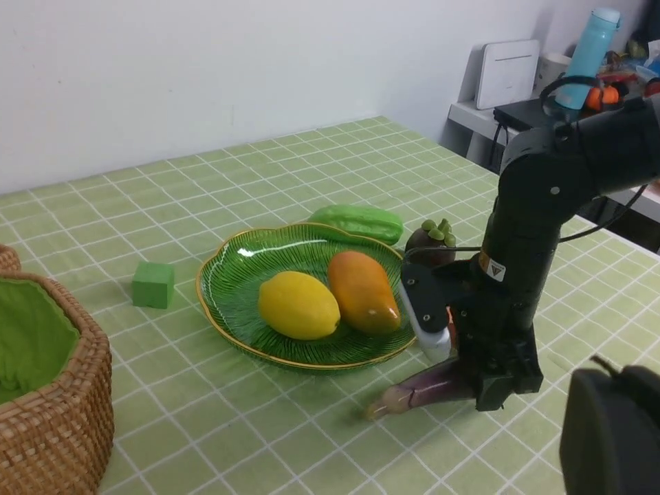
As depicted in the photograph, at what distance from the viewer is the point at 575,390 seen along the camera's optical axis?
10.7cm

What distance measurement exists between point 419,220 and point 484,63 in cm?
54.9

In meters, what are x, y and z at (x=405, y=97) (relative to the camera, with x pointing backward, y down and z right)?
(-1.184, -0.286, 0.144)

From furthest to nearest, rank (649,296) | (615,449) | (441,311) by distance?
1. (649,296)
2. (441,311)
3. (615,449)

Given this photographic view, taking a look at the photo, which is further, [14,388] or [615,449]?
[14,388]

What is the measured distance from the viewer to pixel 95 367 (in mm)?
422

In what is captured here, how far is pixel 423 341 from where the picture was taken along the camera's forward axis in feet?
1.53

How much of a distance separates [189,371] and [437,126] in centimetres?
90.1

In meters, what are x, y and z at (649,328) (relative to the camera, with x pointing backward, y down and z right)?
(-0.723, 0.097, 0.382)

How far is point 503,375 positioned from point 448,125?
933 millimetres

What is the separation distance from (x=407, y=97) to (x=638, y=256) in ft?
1.72

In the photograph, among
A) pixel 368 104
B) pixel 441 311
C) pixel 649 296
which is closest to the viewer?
pixel 441 311

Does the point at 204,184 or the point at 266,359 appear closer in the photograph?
the point at 266,359

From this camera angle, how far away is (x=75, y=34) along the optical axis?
2.406ft

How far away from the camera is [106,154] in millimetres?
840

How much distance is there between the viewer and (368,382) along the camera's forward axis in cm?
58.8

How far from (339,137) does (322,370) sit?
58.3 centimetres

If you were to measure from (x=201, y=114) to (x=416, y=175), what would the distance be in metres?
0.34

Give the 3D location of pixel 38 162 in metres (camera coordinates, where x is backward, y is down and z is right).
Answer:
(-0.792, -0.104, -0.356)

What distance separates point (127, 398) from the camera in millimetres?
539

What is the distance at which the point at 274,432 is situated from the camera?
527 mm

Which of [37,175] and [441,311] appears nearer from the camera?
[441,311]

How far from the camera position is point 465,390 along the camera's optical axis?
1.695 ft
